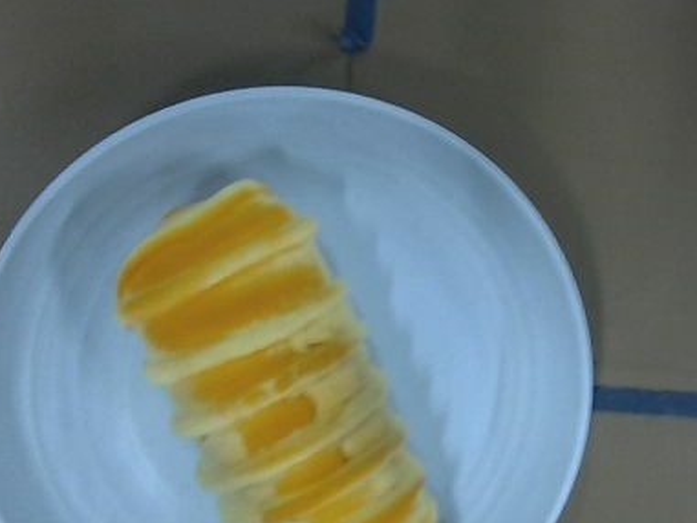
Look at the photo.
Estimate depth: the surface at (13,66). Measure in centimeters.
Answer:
28.8 centimeters
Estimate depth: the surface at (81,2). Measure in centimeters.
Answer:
28.6 centimeters
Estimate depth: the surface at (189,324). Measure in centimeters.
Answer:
25.2 centimeters
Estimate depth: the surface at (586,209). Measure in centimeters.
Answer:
29.9 centimeters
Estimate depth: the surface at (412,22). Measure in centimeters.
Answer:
29.0 centimeters
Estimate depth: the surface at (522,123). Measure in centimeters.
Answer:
29.5 centimeters
